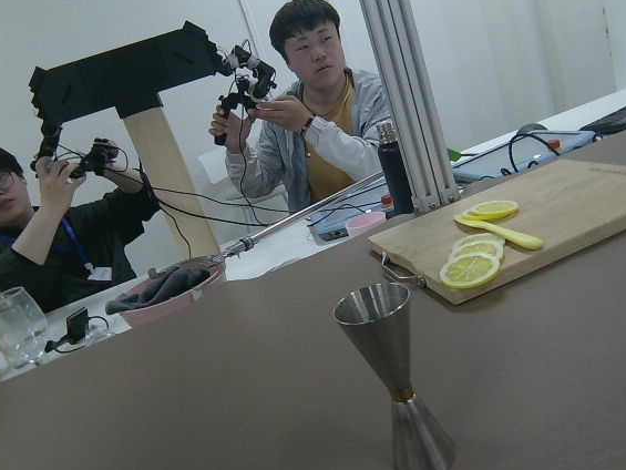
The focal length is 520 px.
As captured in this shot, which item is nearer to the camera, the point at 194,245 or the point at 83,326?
the point at 83,326

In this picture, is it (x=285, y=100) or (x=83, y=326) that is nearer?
(x=83, y=326)

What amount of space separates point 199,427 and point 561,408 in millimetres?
292

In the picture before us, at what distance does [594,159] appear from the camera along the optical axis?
76.9cm

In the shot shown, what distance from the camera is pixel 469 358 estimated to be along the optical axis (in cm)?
41.5

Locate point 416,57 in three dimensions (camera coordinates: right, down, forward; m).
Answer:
(0.144, -0.249, 0.715)

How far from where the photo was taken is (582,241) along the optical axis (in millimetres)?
516

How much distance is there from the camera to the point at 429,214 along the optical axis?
28.36 inches

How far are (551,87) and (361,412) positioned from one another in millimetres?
2662

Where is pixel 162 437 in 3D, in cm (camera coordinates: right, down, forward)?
(-13.2, 17.7, 45.8)

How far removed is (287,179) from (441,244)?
117.0 centimetres

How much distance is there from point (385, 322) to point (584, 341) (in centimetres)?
19.7

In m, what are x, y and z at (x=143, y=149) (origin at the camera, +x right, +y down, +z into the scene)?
(-0.412, -0.209, 1.264)

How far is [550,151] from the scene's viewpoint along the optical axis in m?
1.13

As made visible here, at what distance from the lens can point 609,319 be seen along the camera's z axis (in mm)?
400

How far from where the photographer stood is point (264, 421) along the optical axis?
1.410ft

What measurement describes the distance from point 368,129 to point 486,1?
67.18 inches

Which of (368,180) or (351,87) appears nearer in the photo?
(368,180)

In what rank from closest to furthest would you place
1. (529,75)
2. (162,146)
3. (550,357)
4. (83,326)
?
(550,357) → (83,326) → (162,146) → (529,75)

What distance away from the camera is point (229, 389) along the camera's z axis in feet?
1.62

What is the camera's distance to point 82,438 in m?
0.50

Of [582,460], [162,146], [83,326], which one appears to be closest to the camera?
[582,460]

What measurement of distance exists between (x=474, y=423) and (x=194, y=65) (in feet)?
3.66
